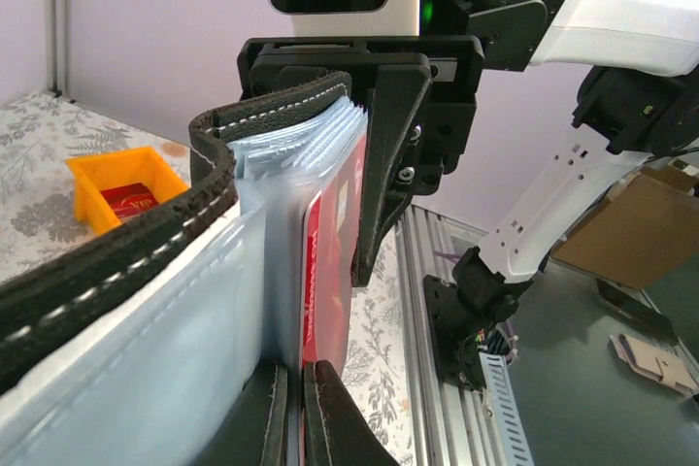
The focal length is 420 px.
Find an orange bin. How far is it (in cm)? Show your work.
Position in the image: (111, 170)
Edge pixels: (73, 203), (161, 157)
Apparent size = √((161 − 73)² + (203 − 157)²) = 99 px
Real size ≈ 12.9 cm
Distance from the camera = focal length × real size ÷ apparent size = 420 × 12.9 ÷ 99 = 54.7 cm
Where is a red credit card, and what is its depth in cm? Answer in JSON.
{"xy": [131, 199], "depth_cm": 59.1}
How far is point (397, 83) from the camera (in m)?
0.152
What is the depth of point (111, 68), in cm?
77.5
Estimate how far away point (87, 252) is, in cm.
5.6
